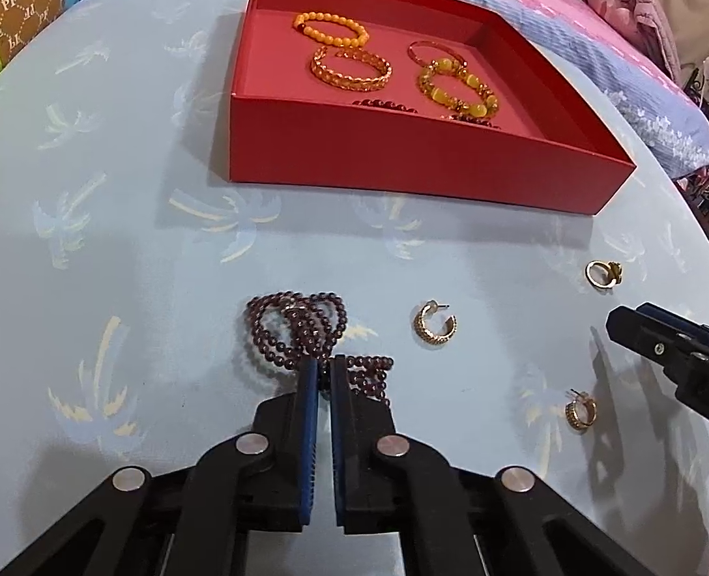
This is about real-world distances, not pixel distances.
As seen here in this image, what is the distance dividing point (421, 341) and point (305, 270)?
57 mm

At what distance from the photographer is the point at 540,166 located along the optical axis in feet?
0.636

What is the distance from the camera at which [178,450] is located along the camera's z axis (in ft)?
0.387

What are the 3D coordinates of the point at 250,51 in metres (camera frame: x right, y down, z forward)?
(-0.073, -0.171, 0.247)

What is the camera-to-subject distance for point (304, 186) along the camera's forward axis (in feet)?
0.628

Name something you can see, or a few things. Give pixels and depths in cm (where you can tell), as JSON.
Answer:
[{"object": "dark purple bead bracelet", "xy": [300, 331]}, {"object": "red tray", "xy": [414, 152], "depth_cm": 17.7}]

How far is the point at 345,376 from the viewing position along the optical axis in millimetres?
116

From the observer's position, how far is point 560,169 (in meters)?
0.198

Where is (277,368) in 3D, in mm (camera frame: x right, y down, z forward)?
(-28, 30, 143)

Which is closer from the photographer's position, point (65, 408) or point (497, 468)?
point (65, 408)

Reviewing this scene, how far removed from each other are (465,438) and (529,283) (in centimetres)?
9.3

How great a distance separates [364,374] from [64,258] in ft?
0.442

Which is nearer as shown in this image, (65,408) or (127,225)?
(65,408)

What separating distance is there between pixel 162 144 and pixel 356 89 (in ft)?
0.441

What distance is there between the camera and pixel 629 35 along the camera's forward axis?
78.5 cm

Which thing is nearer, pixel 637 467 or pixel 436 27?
pixel 637 467

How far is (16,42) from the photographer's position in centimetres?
20.5

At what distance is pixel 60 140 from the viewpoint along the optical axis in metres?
0.169
